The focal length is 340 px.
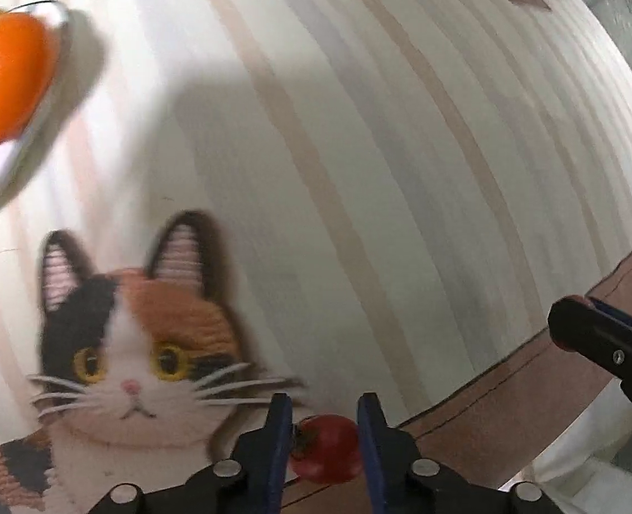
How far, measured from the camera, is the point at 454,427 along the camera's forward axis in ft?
0.472

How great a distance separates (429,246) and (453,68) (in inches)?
4.48

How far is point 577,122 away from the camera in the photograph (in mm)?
188

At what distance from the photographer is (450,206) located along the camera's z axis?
15.7cm

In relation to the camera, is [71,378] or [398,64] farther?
[398,64]

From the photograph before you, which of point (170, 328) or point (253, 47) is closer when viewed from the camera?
point (170, 328)

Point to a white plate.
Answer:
(13, 157)

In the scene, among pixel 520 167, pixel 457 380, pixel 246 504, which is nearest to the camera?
pixel 246 504

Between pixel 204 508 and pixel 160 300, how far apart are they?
0.306 feet

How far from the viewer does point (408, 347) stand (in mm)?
145

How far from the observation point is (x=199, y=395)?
12.9cm

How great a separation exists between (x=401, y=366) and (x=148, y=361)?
11.0 cm

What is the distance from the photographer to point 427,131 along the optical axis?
16.0 centimetres

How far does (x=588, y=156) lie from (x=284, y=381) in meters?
0.254

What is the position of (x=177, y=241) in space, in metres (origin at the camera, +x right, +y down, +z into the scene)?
(-0.057, -0.008, 0.135)

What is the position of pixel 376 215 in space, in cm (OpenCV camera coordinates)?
(2.7, -1.9, 15.0)

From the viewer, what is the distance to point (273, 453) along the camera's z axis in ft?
0.258

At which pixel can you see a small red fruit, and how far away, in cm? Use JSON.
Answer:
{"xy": [326, 451], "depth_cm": 11.1}

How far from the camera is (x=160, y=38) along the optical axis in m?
0.145
